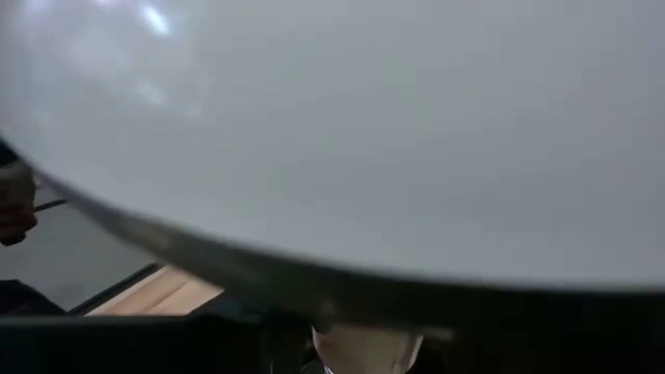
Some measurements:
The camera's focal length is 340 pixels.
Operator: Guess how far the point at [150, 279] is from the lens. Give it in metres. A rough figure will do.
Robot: 0.43m
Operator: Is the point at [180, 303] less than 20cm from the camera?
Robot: no
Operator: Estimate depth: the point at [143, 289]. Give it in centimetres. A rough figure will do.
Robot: 41cm
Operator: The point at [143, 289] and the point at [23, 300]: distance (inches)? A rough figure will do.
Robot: 4in
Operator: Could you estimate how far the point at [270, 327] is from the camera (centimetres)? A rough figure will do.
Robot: 6cm
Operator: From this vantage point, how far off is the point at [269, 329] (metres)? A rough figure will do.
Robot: 0.06m
